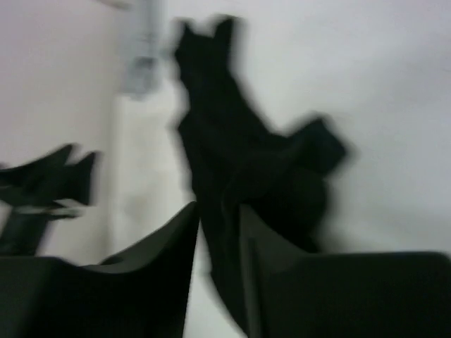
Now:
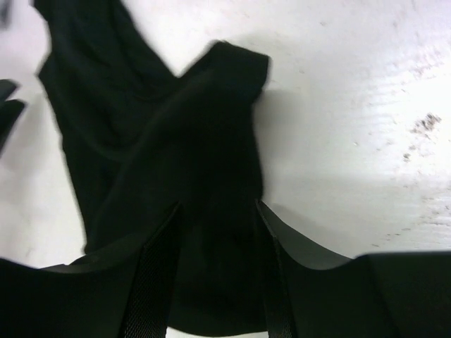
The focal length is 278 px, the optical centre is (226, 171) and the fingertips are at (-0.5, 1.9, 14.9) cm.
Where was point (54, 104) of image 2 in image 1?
[188, 152]
